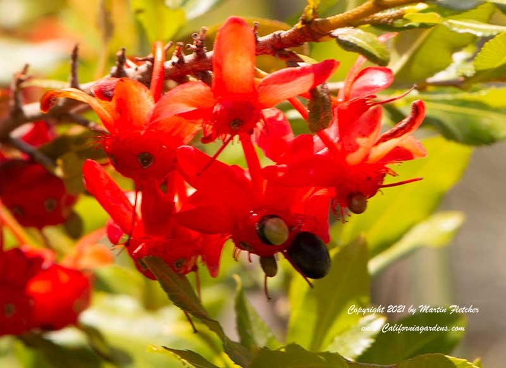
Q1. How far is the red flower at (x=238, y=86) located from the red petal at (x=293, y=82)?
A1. 0.3in

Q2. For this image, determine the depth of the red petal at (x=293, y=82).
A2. 6.7in

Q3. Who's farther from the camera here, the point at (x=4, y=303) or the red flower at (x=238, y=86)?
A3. The point at (x=4, y=303)

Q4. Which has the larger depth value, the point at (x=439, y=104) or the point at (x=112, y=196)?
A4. The point at (x=439, y=104)

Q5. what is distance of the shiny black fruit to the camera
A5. 7.1in

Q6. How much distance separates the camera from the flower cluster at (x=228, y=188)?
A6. 7.2in

